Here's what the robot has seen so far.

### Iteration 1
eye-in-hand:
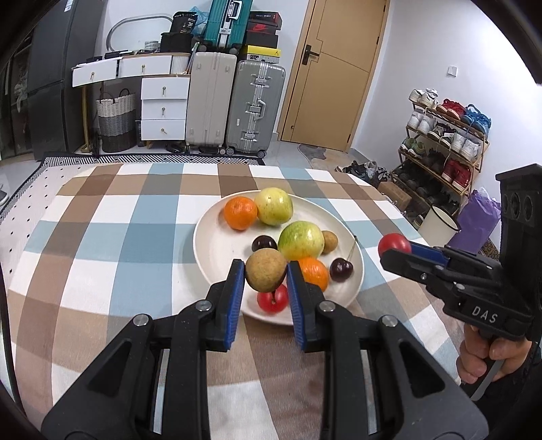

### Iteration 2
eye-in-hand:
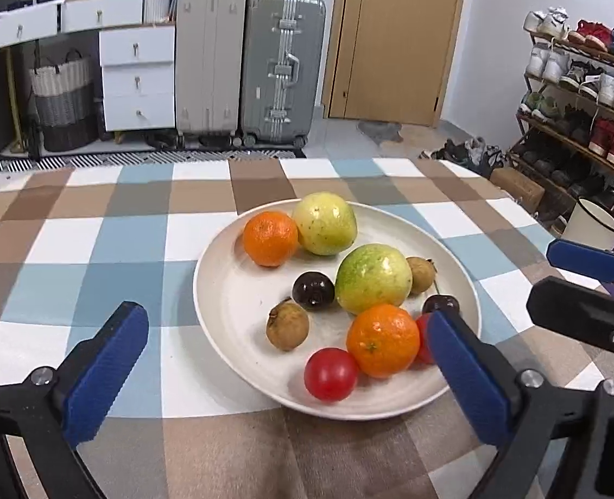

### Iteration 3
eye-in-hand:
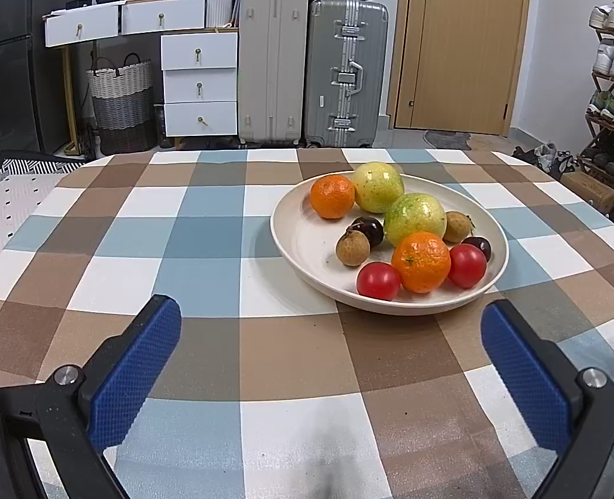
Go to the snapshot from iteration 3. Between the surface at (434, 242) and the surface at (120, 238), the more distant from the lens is the surface at (120, 238).
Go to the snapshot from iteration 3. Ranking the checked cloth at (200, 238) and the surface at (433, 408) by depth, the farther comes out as the checked cloth at (200, 238).
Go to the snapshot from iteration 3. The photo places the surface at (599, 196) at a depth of 106.7 centimetres.
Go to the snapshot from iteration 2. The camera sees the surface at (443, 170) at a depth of 46.1 centimetres.
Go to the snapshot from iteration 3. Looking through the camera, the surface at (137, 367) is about 8.5 centimetres away.
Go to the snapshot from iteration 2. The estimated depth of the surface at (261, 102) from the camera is 137.1 centimetres.
